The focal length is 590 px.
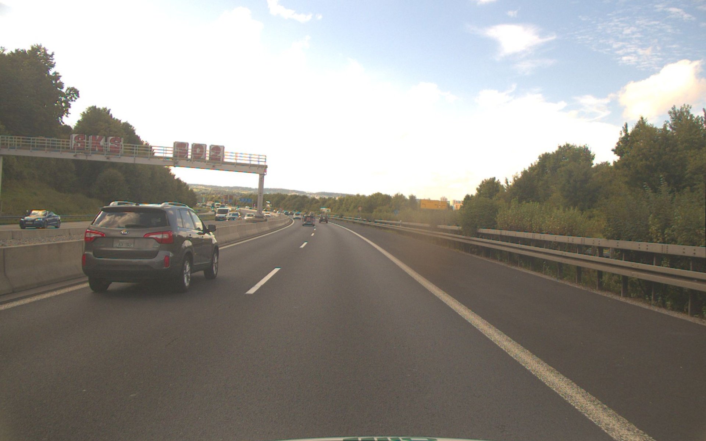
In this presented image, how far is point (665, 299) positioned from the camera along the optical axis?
1228 cm

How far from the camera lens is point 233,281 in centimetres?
1421

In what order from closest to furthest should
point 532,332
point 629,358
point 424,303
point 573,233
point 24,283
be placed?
point 629,358, point 532,332, point 424,303, point 24,283, point 573,233

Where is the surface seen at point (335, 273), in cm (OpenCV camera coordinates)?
(-66, 150, 1654)

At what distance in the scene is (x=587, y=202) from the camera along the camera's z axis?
6663 centimetres

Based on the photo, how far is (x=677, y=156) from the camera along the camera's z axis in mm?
48843

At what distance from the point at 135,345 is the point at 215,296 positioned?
4440 millimetres

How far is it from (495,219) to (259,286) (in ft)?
45.9

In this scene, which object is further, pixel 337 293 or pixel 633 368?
pixel 337 293

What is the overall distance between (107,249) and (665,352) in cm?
799

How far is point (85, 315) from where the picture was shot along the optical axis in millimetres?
9014

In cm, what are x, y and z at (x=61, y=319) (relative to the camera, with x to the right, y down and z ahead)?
(-442, 145, 884)

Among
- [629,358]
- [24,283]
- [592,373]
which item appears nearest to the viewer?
[592,373]

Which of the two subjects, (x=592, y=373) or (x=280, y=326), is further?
(x=280, y=326)

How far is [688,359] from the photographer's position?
6.74 metres

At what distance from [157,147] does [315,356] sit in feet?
201

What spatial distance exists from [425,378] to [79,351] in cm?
394

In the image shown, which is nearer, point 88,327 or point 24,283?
point 88,327

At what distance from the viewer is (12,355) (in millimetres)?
6504

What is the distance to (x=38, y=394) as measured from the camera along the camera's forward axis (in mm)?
5035

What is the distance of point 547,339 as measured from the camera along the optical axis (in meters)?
7.67

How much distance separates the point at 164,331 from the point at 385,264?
12155 millimetres

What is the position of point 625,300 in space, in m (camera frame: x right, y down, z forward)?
(5.23, 1.56, 11.64)
